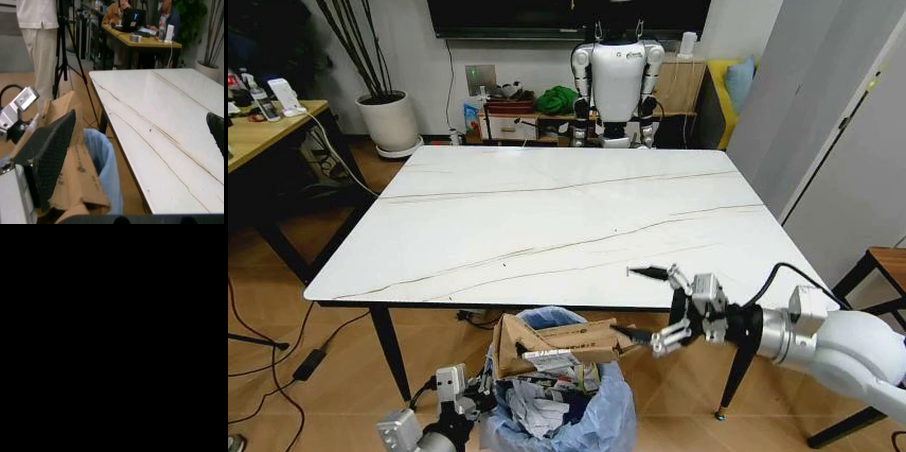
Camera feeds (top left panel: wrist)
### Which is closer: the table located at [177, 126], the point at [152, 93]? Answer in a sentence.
That's the table located at [177, 126].

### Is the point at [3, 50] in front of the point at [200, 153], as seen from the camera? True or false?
False.

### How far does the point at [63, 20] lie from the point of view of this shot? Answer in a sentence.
I'd say 129 cm.

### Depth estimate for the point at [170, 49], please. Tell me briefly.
183 cm, roughly.

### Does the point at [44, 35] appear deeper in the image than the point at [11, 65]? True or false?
False.

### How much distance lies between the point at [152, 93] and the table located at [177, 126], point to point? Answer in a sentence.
I'd say 22 cm.

